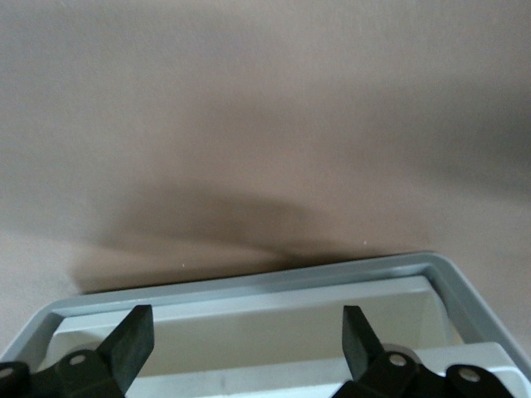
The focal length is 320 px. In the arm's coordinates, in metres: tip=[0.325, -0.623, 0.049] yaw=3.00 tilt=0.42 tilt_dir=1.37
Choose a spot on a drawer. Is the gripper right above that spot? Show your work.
Drawer: pixel (249, 311)
Spot straight below the gripper: (247, 324)
Gap right in the image: about -0.003 m
Gap up in the image: about -0.023 m, ignoring height (the point only appears above the landing spot because of the viewpoint)
Image right, in the arm's axes = (cos(yaw), sin(yaw)) = (cos(3.00), sin(3.00)) = (-0.990, 0.141)
Image up, in the arm's axes = (-sin(yaw), cos(yaw)) = (-0.141, -0.990)
Move = gap right * image right + gap up * image up = -0.003 * (-0.990, 0.141) + (-0.023) * (-0.141, -0.990) = (0.006, 0.022) m
Goal = tip + move = (0.325, -0.623) + (0.006, 0.022) = (0.331, -0.601) m
Distance to move = sqrt(0.006^2 + 0.022^2) = 0.023 m
Lined up (within 0.02 m)? 0.023 >= 0.02, so no
